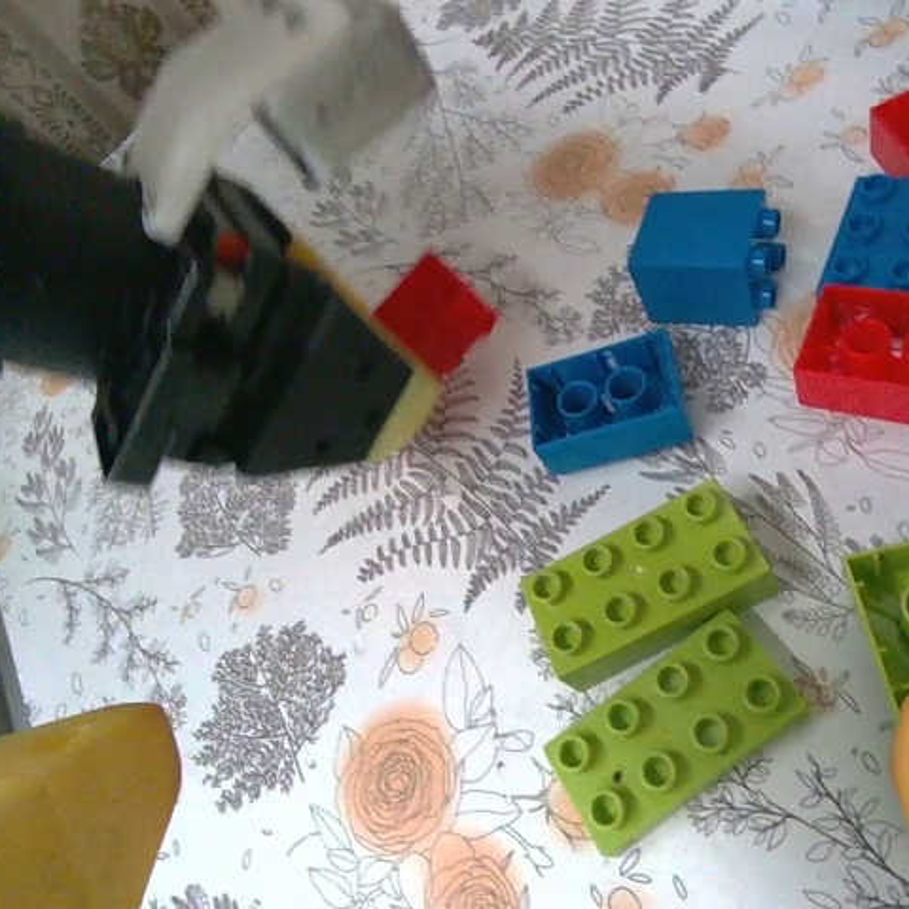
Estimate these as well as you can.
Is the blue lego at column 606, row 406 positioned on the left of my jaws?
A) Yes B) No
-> B)
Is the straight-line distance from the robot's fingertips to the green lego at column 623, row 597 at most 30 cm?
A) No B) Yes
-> B)
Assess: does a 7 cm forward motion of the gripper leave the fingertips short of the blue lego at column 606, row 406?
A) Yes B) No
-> A)
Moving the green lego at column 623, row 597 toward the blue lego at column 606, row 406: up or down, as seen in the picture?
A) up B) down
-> A)
